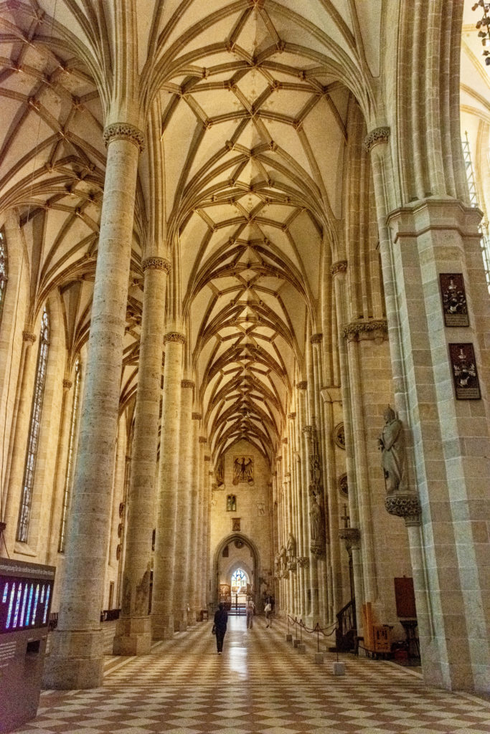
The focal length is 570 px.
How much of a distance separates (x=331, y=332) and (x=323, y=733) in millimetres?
16930

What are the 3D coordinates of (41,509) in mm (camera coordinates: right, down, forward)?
(-8055, 5650, 22781)

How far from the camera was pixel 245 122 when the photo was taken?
18547 mm

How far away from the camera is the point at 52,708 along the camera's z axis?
6.78 metres

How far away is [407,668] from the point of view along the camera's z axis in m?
10.9

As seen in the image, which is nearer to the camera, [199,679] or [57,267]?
[199,679]

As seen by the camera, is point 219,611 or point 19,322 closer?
point 219,611

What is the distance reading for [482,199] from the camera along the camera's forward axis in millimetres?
17094

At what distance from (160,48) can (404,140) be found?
6.46 meters

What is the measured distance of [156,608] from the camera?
17.4 metres

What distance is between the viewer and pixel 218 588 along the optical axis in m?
48.9

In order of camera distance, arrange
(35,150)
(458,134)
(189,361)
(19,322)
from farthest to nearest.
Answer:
(189,361), (19,322), (35,150), (458,134)

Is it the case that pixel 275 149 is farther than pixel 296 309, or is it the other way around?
pixel 296 309

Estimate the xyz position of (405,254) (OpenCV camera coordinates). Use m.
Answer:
(2.86, -2.00, 10.23)

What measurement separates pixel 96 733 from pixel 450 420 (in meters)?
6.39

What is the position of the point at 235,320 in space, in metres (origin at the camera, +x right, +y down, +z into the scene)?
(-0.51, -2.56, 31.28)

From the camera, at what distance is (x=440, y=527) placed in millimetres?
8664

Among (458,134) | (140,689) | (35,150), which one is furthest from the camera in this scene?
(35,150)

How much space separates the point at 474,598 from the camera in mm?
8125

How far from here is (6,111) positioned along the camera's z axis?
639 inches

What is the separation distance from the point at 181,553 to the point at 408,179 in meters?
17.6

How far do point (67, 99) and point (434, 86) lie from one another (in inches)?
402

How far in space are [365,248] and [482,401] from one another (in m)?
9.11
